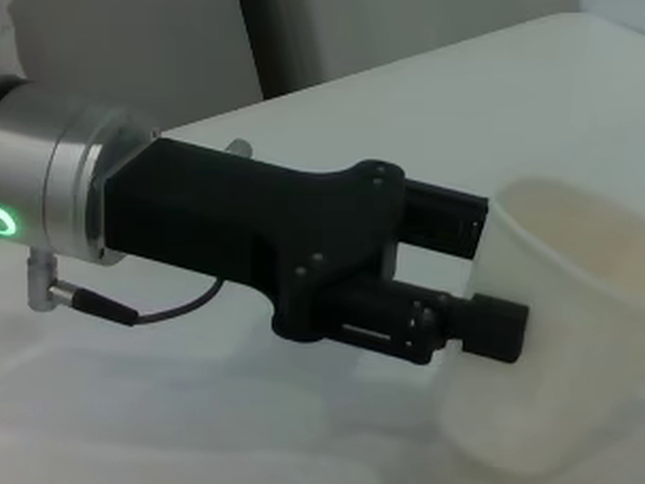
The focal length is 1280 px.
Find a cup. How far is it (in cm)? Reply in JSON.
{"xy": [563, 347], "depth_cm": 41.1}
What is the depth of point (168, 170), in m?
0.422
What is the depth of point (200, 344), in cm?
57.4
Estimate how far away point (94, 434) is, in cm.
52.4
